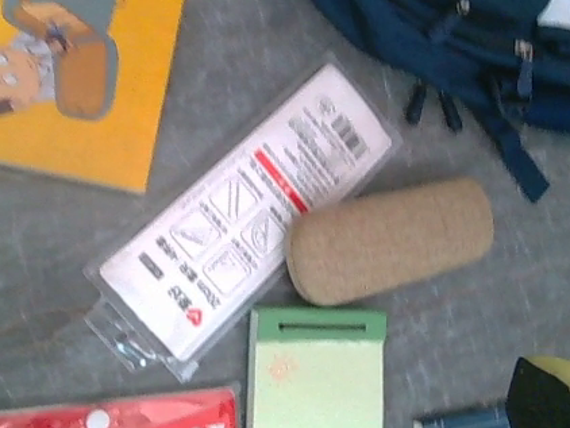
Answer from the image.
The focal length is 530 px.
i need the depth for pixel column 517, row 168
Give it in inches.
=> 17.4
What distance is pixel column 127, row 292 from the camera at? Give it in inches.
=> 11.9
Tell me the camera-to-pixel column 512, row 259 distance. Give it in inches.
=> 17.1
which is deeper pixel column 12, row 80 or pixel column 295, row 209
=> pixel column 295, row 209
